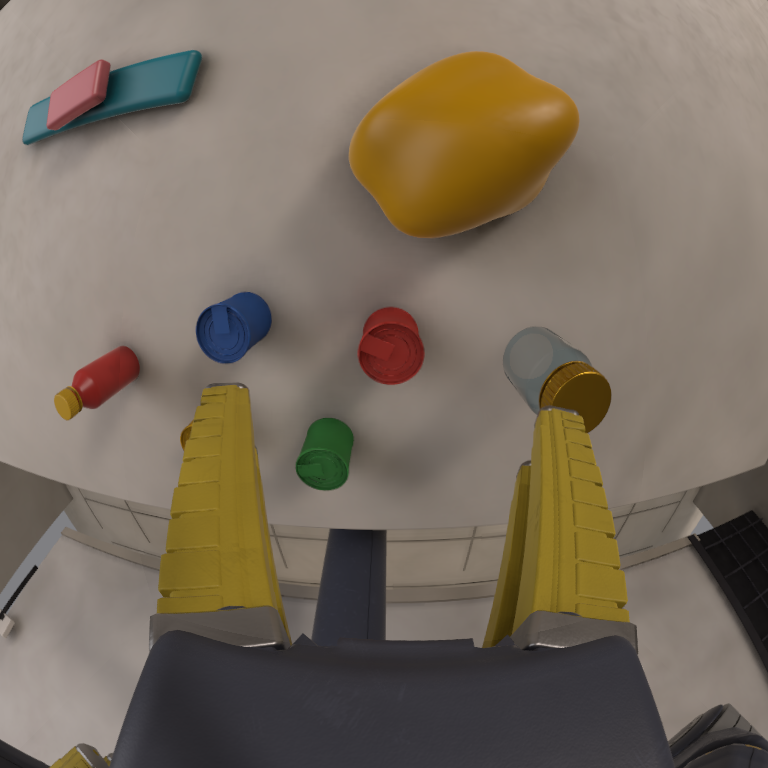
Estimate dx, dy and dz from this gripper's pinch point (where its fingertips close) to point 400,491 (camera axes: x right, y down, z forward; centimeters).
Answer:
(1.5, 10.1, 23.1)

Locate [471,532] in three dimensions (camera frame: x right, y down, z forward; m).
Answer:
(0.430, 0.730, 1.510)

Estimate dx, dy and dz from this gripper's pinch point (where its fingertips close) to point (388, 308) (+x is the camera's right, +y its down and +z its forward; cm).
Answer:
(0.0, -8.8, 13.9)

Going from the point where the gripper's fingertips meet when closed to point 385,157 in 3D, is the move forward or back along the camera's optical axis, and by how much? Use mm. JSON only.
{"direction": "forward", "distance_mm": 34}

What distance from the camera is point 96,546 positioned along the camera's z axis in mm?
1006

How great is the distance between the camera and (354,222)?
10.12 inches

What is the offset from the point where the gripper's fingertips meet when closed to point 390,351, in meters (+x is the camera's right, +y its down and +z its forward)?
(0.001, -0.048, 0.104)

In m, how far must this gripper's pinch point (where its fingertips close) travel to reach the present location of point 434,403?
0.188

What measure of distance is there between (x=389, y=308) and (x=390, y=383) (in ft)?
0.228

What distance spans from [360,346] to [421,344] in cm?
4.5

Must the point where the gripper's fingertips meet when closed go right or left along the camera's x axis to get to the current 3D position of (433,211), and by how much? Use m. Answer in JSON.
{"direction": "right", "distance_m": 0.026}

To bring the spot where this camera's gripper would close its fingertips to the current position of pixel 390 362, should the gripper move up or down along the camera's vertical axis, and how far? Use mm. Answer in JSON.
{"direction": "up", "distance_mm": 40}

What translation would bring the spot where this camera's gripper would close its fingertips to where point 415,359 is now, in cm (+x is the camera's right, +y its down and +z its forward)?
(2.0, -4.2, 10.9)

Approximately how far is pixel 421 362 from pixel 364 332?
1.96 inches

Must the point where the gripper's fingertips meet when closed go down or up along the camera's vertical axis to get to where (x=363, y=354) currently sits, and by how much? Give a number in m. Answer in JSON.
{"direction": "up", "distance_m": 0.046}

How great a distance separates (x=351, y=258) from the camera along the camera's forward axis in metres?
0.270

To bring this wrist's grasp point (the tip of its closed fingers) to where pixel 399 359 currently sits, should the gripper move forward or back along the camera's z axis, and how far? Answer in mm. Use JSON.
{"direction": "forward", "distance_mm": 109}

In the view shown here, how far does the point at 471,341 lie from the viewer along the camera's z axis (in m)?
0.300

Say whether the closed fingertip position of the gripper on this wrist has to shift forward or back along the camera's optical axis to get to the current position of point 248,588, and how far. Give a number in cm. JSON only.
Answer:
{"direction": "back", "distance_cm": 9.1}

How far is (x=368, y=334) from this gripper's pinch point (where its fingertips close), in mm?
116
